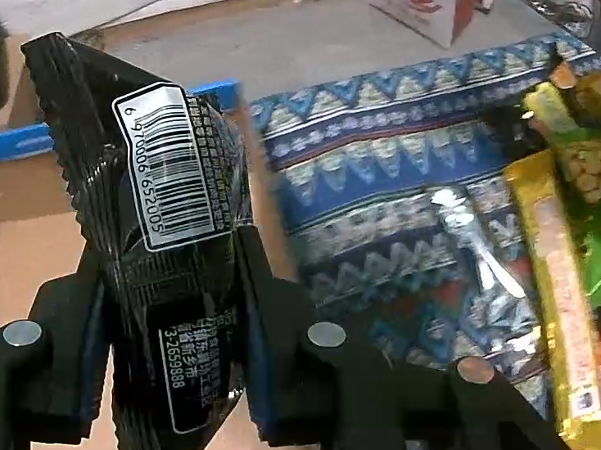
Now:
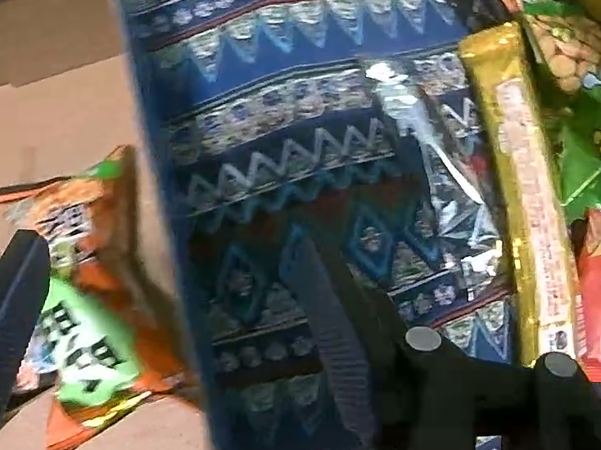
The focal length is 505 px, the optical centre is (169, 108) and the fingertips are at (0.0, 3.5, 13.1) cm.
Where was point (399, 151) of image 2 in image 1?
[458, 260]
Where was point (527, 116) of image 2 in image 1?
[559, 226]
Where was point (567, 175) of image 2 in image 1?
[591, 270]
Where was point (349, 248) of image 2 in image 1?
[418, 337]
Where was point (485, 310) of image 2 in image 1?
[527, 383]
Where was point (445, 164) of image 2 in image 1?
[492, 268]
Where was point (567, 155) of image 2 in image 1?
[591, 254]
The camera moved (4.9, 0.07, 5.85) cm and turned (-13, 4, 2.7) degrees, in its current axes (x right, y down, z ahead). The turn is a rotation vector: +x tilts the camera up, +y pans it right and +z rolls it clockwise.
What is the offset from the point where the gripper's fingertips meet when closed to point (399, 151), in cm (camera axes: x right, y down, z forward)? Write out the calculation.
Match in image 1: (458, 260)
Lens distortion: too large to triangulate
Estimated depth ≈ 26.0 cm
Right of the camera ≈ 12.9 cm
Down from the camera ≈ 2.4 cm
From the fingertips = (right, down, depth) - fingertips = (12.9, 2.4, 26.0) - (0.0, 3.5, 13.1) = (12.9, -1.1, 12.9) cm
Would the fingertips close on that exact spot? no
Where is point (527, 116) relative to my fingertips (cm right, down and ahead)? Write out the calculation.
Match in image 1: (559, 226)
Lens distortion: too large to triangulate
Estimated depth ≈ 22.2 cm
Right of the camera ≈ 19.4 cm
Down from the camera ≈ 0.4 cm
From the fingertips = (right, down, depth) - fingertips = (19.4, 0.4, 22.2) - (0.0, 3.5, 13.1) = (19.4, -3.1, 9.1) cm
Would the fingertips close on that exact spot? no
